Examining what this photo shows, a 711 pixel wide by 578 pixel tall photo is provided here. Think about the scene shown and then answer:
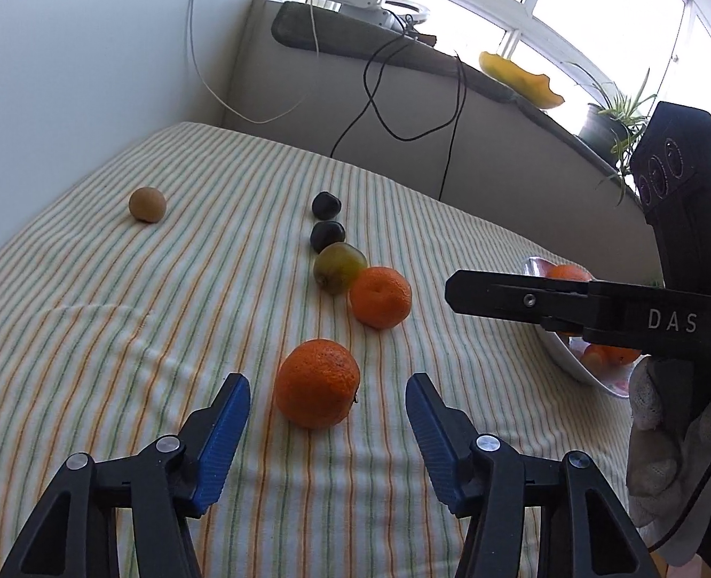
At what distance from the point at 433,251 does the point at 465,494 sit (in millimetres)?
257

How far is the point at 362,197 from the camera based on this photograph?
0.321m

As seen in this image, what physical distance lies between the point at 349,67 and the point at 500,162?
1.048 feet

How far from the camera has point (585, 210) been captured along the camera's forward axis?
588 millimetres

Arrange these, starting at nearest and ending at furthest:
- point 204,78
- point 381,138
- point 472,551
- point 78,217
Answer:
point 472,551 → point 78,217 → point 204,78 → point 381,138

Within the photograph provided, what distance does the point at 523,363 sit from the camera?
0.751ft

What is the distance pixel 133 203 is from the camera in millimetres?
181

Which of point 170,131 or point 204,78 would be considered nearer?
point 170,131

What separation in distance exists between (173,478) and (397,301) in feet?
0.487

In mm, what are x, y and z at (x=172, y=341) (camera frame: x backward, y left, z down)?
(-141, 89, 26)

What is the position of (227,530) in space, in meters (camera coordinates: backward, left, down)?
(-0.091, 0.046, 0.090)

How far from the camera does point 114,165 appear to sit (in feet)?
0.733

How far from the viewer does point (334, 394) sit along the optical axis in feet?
0.406

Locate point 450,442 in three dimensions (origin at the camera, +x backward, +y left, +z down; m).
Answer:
(-0.076, -0.025, 0.039)

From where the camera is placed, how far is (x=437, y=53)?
0.425 m

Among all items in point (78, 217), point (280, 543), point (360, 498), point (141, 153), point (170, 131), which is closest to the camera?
point (280, 543)

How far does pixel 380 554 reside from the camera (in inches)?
4.08

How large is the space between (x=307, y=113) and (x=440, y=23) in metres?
0.952

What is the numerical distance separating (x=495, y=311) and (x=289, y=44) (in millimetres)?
515

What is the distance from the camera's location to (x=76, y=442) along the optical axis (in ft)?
0.281

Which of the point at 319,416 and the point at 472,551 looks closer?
the point at 472,551

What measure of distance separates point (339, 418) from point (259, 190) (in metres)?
0.211
